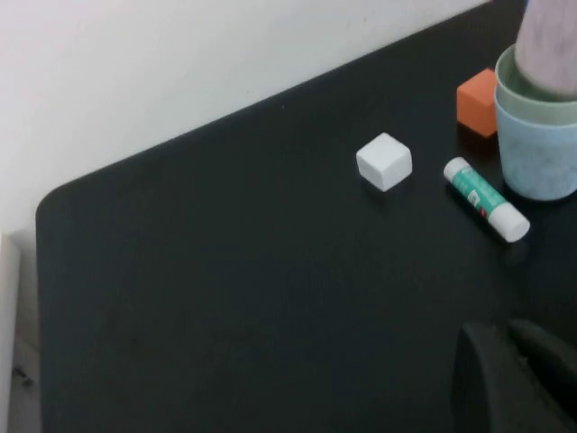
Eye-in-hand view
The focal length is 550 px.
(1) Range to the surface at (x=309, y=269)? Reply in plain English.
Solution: Somewhere near 17.7 inches.
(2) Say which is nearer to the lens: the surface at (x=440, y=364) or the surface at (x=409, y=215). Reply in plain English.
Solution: It looks like the surface at (x=440, y=364) is nearer.
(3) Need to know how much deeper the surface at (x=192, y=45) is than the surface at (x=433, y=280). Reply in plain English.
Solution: It's 6.1 inches farther away.
